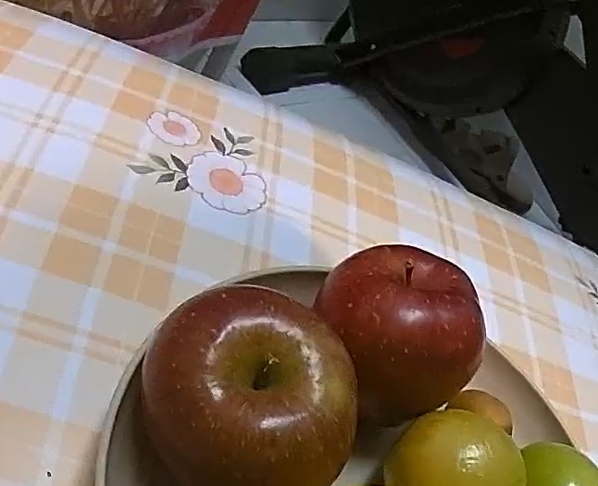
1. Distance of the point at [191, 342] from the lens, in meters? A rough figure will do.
0.18 m
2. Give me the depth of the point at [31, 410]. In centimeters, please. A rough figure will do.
20 cm
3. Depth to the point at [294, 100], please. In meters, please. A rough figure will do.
1.35 m
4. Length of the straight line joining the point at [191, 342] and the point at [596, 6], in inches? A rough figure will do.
45 in
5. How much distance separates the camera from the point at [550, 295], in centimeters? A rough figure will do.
38 cm
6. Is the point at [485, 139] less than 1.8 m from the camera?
yes
